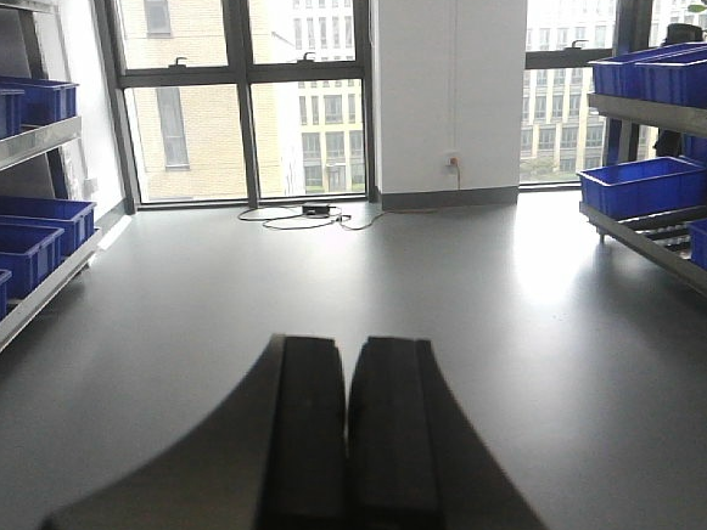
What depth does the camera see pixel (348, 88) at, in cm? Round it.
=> Close to 385 cm.
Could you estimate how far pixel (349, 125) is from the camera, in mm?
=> About 3927 mm.
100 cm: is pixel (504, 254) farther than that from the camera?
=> Yes
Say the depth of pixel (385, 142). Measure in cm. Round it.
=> 361 cm.
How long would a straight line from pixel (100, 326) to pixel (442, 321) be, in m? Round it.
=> Around 1.31 m.
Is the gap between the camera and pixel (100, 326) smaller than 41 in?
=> No
